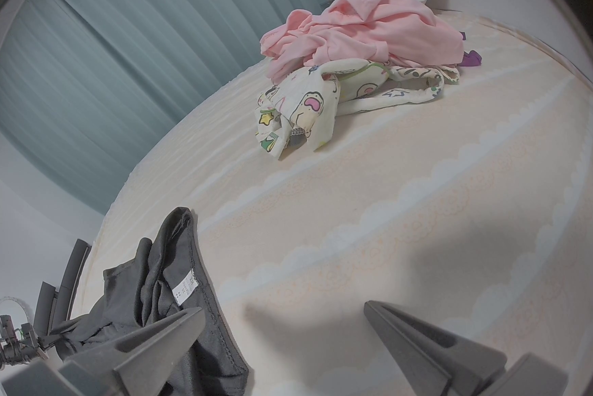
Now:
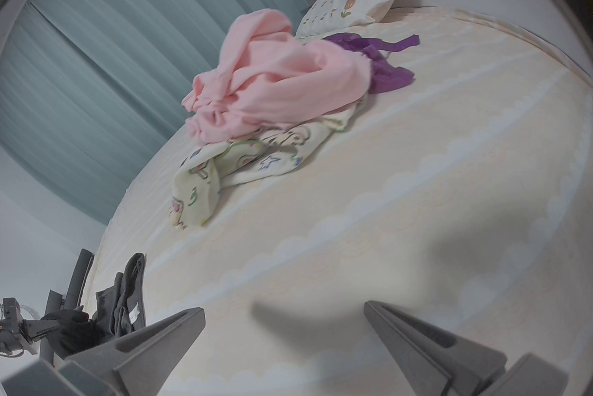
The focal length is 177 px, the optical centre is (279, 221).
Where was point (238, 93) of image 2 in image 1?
[378, 23]
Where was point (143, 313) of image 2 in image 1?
[208, 283]
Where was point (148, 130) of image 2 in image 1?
[158, 115]
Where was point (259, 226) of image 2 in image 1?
[424, 138]
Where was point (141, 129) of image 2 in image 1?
[151, 114]
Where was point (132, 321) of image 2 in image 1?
[181, 300]
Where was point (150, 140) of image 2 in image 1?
[160, 126]
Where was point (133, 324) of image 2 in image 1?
[181, 306]
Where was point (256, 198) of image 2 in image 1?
[397, 120]
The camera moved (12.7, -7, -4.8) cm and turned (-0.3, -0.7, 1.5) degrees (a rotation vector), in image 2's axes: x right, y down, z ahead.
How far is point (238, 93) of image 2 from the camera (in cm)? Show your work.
Match in image 1: (378, 23)
Lens distortion: too large to triangulate
Depth by eye: about 13.7 cm
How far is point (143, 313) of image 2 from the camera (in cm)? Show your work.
Match in image 1: (208, 283)
Lens distortion: too large to triangulate
Depth by eye: about 18.5 cm
